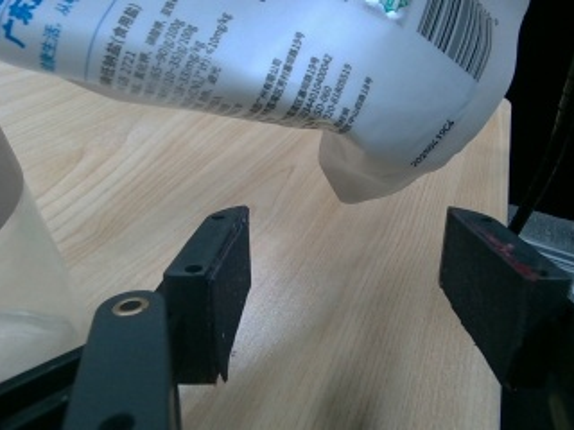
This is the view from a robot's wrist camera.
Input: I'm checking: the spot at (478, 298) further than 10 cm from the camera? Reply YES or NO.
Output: NO
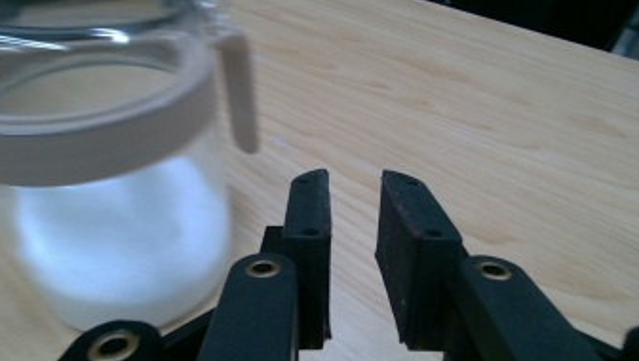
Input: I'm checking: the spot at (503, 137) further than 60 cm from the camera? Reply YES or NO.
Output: NO
